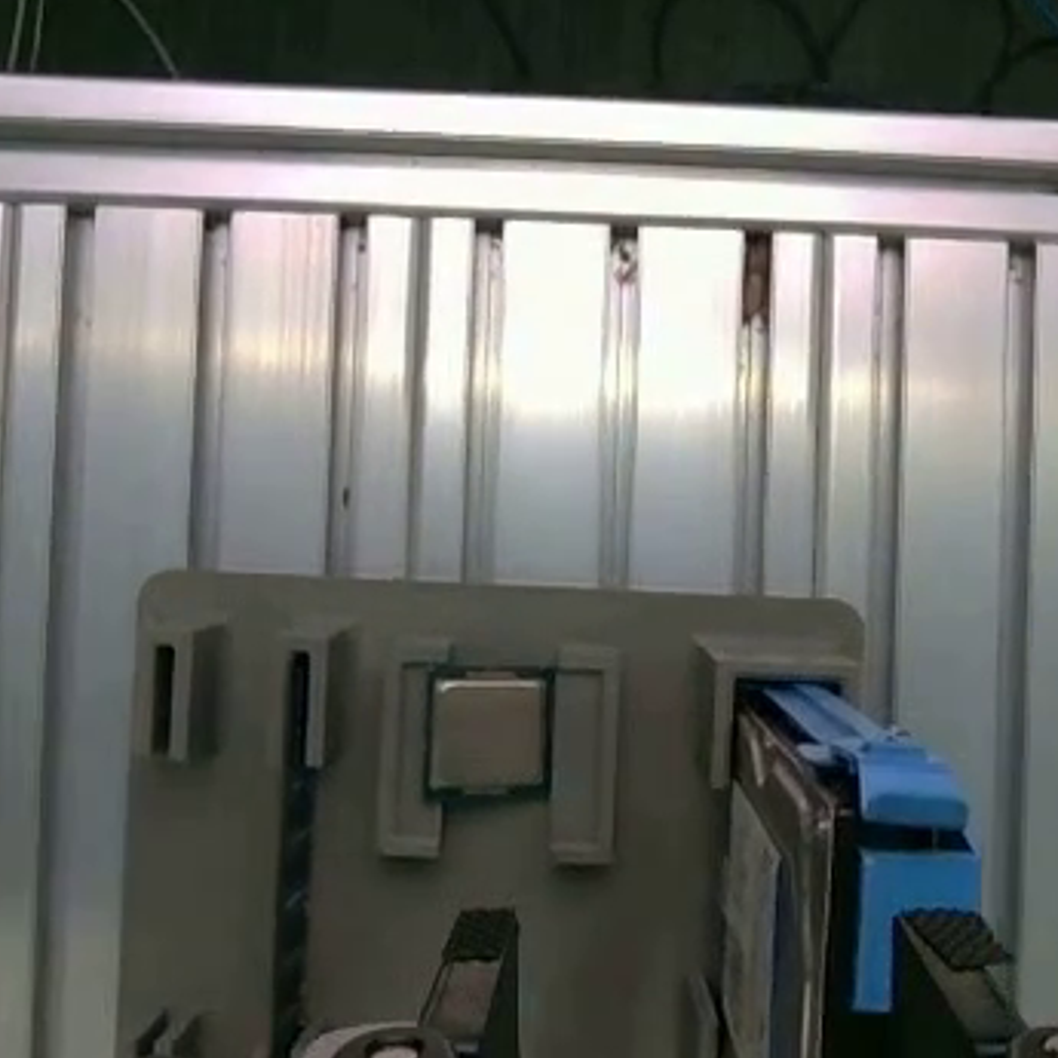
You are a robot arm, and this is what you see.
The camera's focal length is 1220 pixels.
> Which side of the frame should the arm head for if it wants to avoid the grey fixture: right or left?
Right.
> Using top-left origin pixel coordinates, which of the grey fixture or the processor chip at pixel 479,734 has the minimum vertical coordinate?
The processor chip.
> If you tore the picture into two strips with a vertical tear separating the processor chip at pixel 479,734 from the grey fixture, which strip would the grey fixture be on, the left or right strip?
Left.
